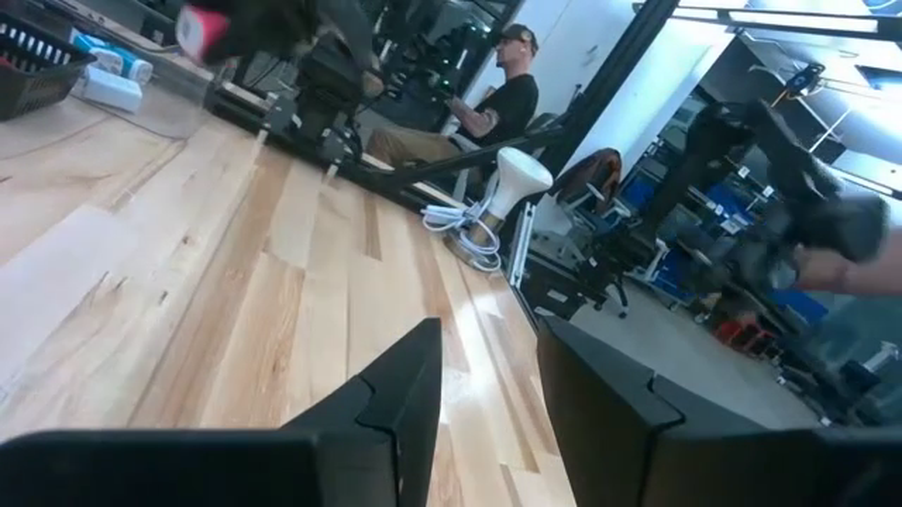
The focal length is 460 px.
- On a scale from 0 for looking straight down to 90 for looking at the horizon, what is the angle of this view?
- roughly 70 degrees
